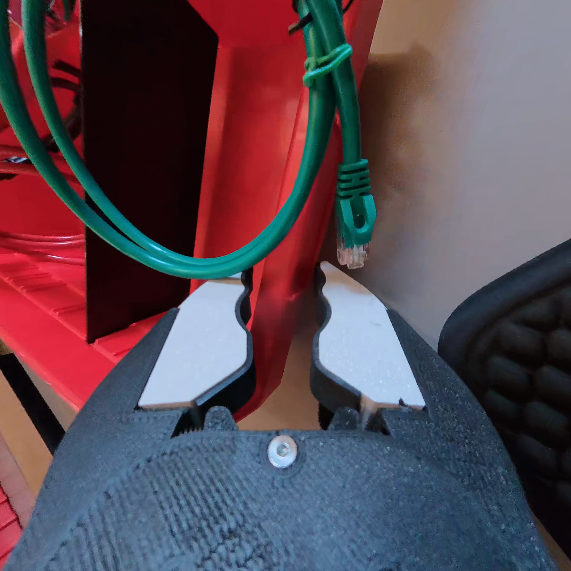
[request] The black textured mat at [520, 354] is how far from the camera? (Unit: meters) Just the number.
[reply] 0.105
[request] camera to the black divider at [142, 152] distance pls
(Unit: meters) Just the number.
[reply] 0.133
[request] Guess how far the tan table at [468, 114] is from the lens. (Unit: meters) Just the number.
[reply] 0.115
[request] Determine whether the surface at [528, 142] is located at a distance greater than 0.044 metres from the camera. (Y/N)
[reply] Y
